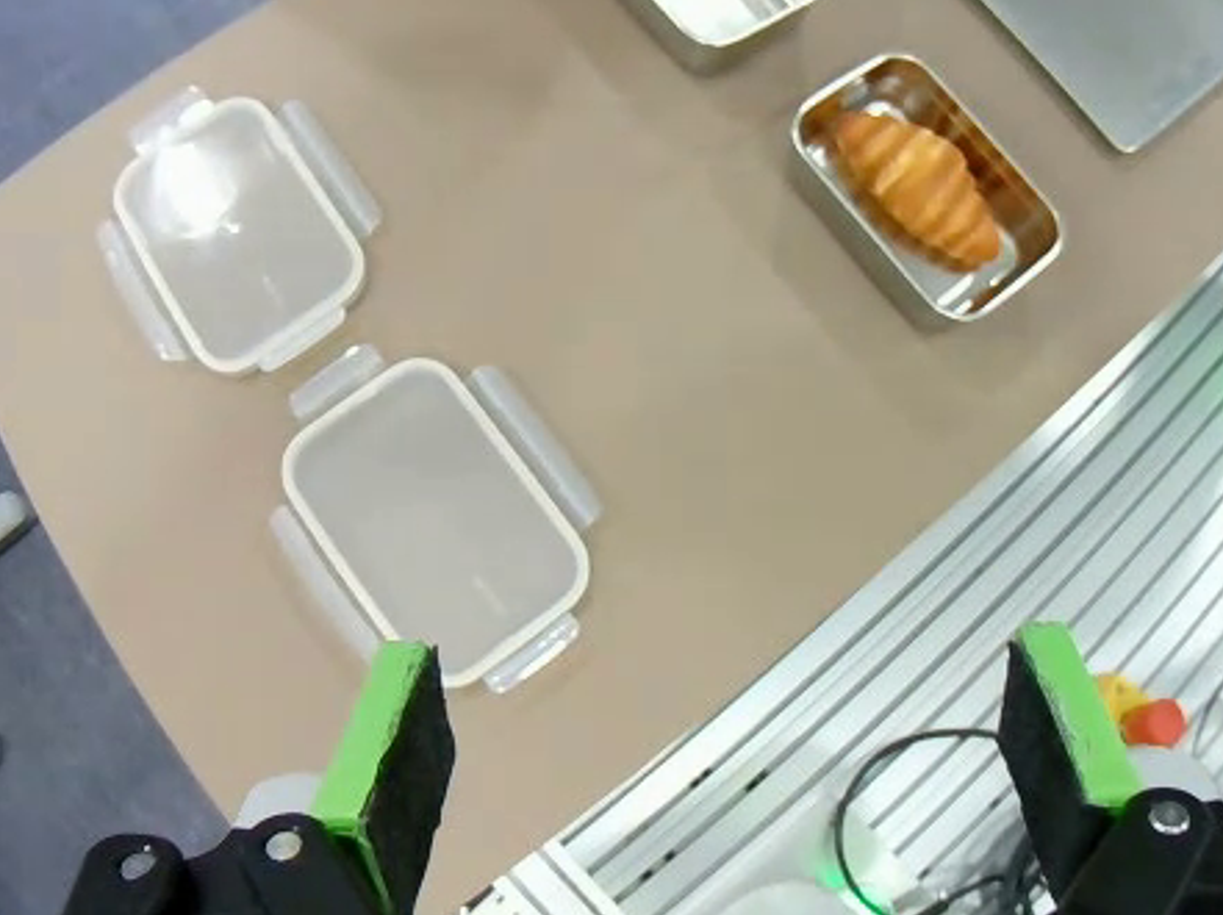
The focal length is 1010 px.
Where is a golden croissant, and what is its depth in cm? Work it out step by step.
Position in the image: (902, 164)
Edges: (852, 114), (993, 255)
Apparent size = sqrt((993 - 852)^2 + (255 - 114)^2) = 199 px
Actual size ≈ 14.2 cm
Depth = focal length * actual size / apparent size = 1010 * 14.2 / 199 = 72.1 cm
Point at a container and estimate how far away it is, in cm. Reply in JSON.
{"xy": [888, 87], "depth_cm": 70.7}
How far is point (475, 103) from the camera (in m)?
0.677
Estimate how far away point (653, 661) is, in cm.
59.7
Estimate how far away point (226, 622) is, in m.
0.556
